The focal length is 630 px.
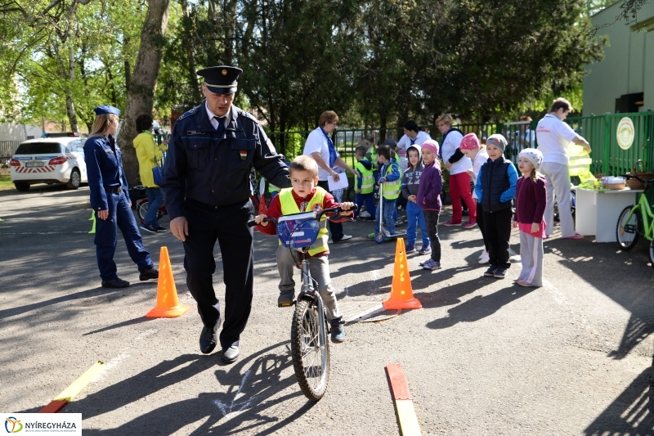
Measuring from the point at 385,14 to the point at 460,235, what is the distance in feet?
23.6

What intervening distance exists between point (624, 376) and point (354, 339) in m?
2.20

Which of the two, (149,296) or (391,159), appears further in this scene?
(391,159)

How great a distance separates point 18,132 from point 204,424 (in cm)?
5132

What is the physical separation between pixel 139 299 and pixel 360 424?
13.1ft

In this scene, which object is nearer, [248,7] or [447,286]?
[447,286]

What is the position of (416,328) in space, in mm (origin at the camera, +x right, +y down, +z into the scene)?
(848, 1045, 5988)

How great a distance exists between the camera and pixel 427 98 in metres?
17.4

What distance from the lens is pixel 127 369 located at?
5.20m

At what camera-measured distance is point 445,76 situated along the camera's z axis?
667 inches

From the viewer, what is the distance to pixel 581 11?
55.7ft

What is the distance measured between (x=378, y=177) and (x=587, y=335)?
6.16 meters

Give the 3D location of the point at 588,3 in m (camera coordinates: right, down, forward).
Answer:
(7.58, -6.22, 18.36)

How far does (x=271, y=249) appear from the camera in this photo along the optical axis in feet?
33.2

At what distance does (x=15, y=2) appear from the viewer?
58.5 ft

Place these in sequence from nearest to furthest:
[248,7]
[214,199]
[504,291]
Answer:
[214,199], [504,291], [248,7]

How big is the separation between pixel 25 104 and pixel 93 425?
37.5 m

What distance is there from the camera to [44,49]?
1102 inches

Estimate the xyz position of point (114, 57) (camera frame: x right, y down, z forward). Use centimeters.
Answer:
(-1164, -879, 3469)

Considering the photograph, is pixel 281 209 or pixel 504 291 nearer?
pixel 281 209

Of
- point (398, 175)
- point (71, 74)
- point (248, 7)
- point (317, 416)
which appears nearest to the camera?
point (317, 416)

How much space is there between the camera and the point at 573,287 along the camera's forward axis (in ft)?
24.0

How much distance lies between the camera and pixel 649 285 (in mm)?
7195
